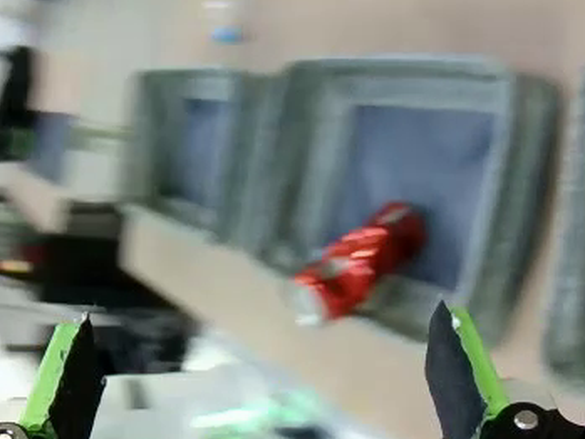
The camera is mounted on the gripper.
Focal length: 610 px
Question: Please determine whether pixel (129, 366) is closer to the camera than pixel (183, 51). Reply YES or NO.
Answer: NO

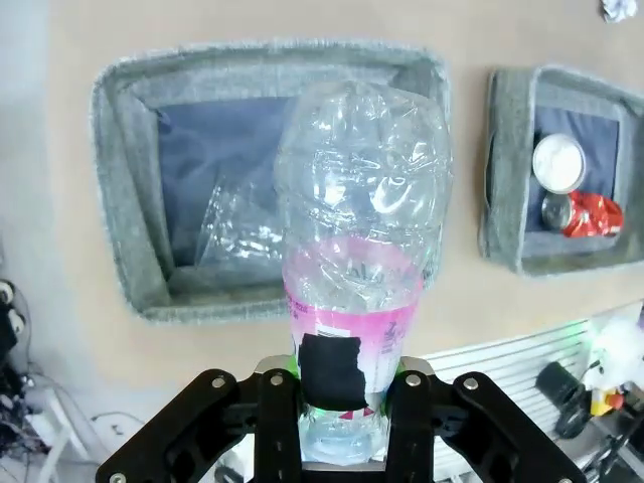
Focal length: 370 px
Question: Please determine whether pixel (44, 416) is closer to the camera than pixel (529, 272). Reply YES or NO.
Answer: NO

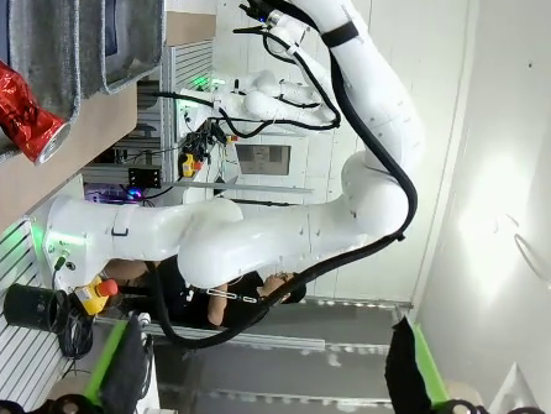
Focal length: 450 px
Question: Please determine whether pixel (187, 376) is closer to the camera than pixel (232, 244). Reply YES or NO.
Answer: NO

